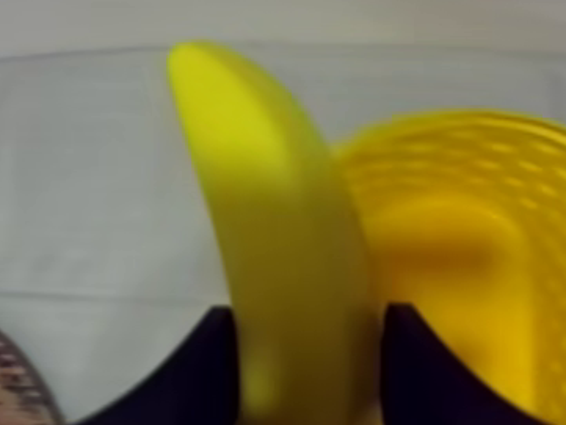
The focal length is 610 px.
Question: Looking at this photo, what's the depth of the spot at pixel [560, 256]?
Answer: 35.1 cm

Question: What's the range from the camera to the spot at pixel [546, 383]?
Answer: 35.0 cm

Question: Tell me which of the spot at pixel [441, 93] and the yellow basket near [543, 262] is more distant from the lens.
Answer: the spot at pixel [441, 93]

